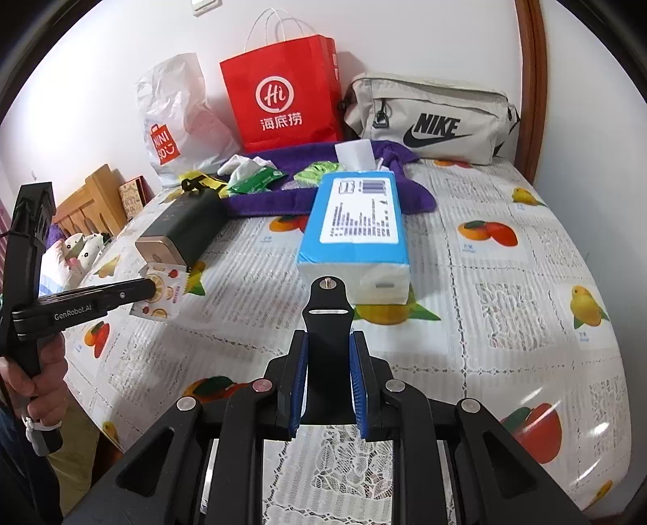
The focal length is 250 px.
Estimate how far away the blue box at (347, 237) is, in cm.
21.1
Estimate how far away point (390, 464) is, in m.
0.13
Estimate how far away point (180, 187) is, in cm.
52.9
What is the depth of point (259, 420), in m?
0.06
